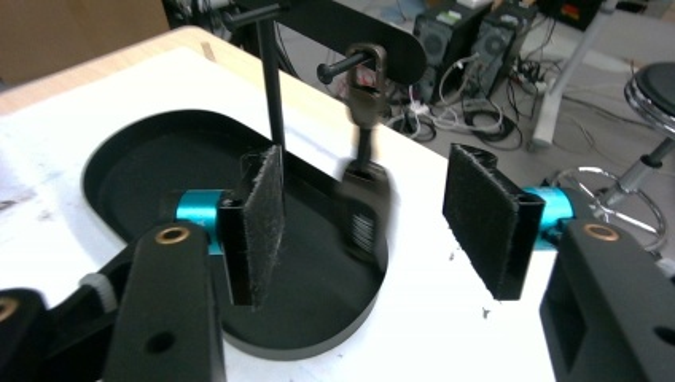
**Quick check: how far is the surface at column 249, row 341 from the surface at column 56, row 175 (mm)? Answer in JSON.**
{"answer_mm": 265}

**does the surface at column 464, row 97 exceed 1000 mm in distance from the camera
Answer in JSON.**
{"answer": true}

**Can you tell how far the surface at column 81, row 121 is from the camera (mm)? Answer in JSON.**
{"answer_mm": 394}

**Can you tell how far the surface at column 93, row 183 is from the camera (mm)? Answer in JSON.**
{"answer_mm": 313}

